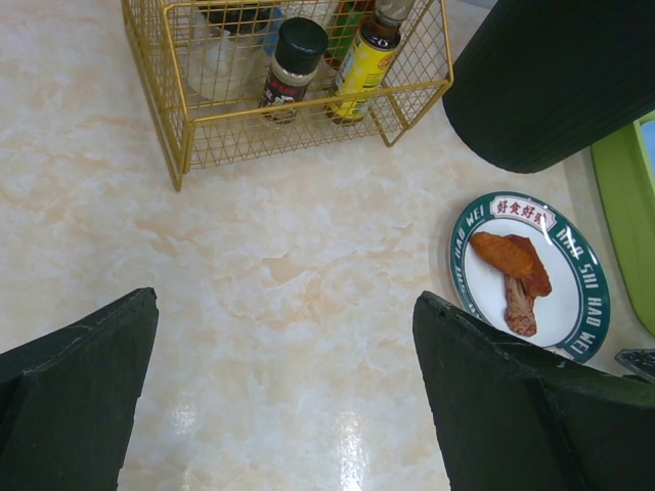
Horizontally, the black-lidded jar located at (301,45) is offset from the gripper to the right.
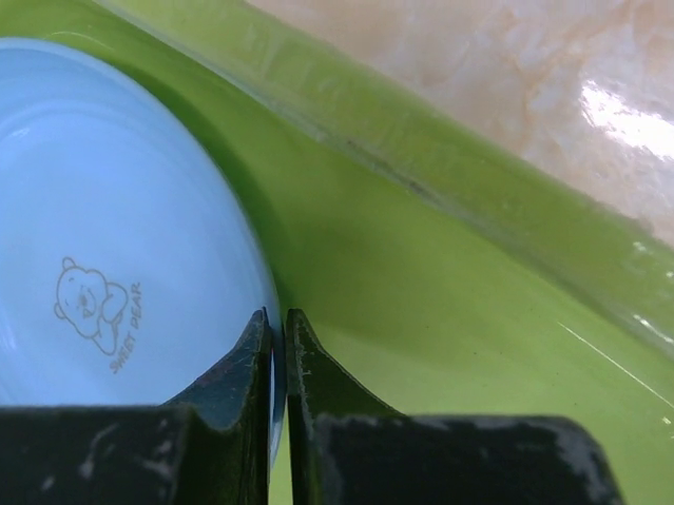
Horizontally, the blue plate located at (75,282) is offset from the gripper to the left.
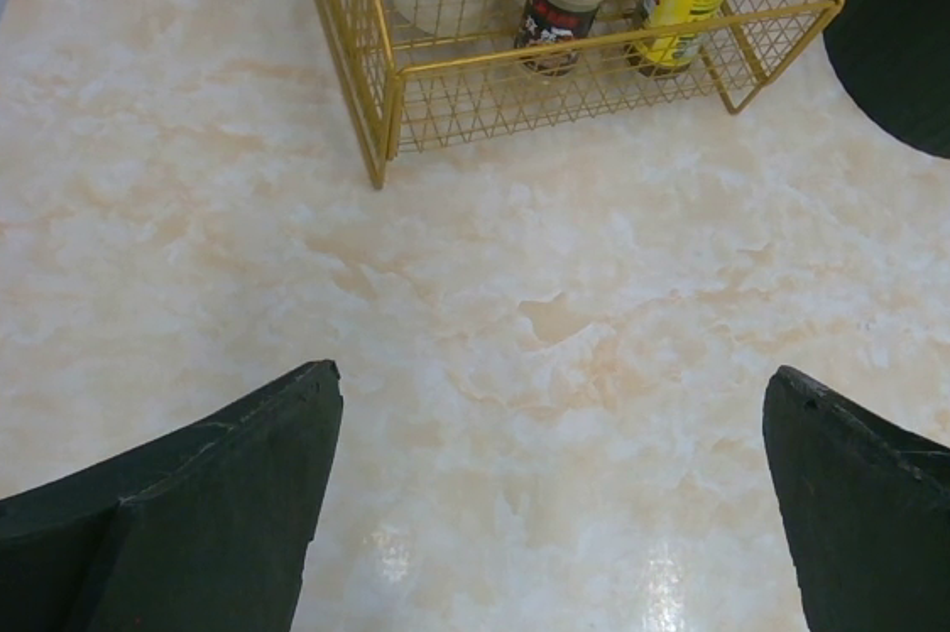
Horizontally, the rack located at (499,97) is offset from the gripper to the left.
